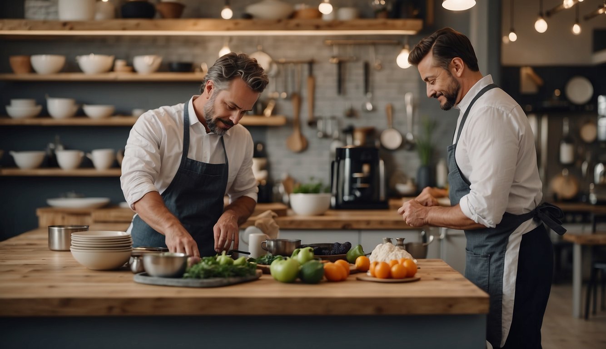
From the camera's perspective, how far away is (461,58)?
2.45m

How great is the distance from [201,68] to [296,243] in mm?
3529

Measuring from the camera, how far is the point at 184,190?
9.27ft

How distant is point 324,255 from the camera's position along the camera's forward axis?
2.57 meters

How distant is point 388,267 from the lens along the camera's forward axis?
7.10 ft

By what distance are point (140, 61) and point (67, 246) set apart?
2.91 metres

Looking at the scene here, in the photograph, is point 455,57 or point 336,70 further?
point 336,70

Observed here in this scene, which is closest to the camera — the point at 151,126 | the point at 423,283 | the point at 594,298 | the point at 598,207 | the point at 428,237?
the point at 423,283

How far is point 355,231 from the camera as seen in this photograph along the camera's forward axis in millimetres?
4438

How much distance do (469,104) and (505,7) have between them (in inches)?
235

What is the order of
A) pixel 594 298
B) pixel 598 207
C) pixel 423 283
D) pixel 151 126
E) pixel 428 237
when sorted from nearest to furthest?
pixel 423 283
pixel 151 126
pixel 428 237
pixel 594 298
pixel 598 207

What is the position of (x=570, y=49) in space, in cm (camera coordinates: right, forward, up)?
(350, 769, 163)

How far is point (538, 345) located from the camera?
238 cm

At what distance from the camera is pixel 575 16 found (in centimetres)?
767

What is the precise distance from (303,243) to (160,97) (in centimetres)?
226

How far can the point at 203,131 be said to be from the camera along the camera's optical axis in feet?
9.41

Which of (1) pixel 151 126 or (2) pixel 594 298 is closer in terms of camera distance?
(1) pixel 151 126

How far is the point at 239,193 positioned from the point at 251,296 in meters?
1.31

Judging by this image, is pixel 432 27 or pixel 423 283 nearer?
pixel 423 283

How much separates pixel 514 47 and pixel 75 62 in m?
5.40

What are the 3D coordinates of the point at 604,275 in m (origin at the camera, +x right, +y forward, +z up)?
(3.54, 6.92, -1.19)

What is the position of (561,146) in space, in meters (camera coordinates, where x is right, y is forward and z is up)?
(3.36, 7.64, 0.36)

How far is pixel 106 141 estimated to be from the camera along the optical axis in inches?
225
